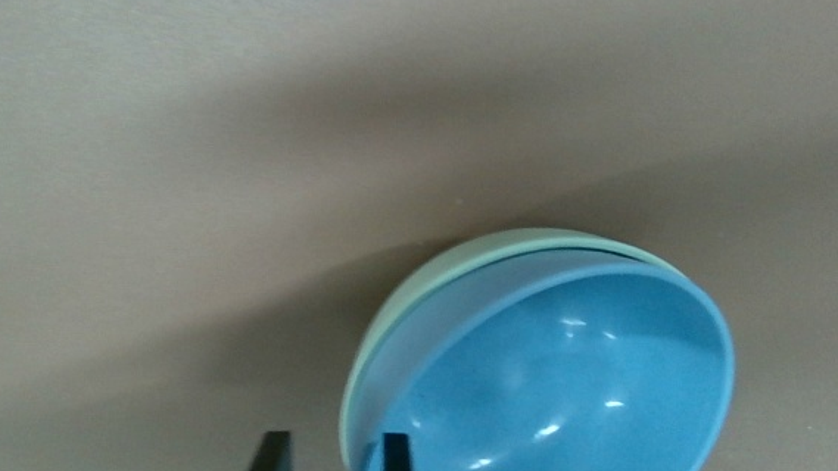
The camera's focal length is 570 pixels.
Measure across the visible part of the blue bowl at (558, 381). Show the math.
Actual span: about 12.6 cm
Opposite edges: (350, 414), (729, 397)
Span in pixels = sqrt((729 - 350)^2 + (414 - 397)^2) = 379 px
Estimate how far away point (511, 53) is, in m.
0.202
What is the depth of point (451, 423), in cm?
23.3
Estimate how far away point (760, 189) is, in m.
0.229
